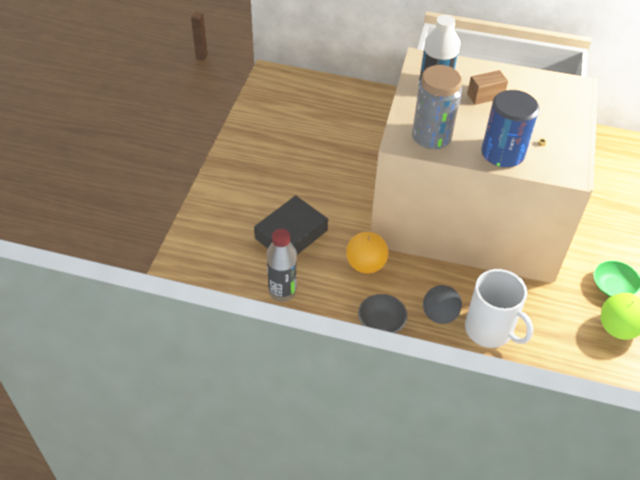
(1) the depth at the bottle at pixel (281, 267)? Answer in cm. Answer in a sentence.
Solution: The camera depth at the bottle at pixel (281, 267) is 137 centimeters.
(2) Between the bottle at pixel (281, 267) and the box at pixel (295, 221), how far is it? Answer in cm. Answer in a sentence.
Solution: The direct distance between the box at pixel (295, 221) and the bottle at pixel (281, 267) works out to 17 centimeters.
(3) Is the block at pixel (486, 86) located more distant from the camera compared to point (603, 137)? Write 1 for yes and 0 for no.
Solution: 0
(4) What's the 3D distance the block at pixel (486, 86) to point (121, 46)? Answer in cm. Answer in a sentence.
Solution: The segment joining the block at pixel (486, 86) and point (121, 46) has a length of 223 centimeters.
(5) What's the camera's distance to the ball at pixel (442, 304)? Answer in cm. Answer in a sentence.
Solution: The depth of the ball at pixel (442, 304) is 137 centimeters.
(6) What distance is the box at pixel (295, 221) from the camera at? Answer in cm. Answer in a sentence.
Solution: The distance between the lens and the box at pixel (295, 221) is 152 centimeters.
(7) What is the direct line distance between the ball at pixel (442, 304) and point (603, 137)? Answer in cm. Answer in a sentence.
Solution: Point (603, 137) lies at a distance from the ball at pixel (442, 304) of about 64 centimeters.
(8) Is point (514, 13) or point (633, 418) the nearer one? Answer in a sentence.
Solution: Of point (514, 13) and point (633, 418), the lower depth value goes to point (633, 418).
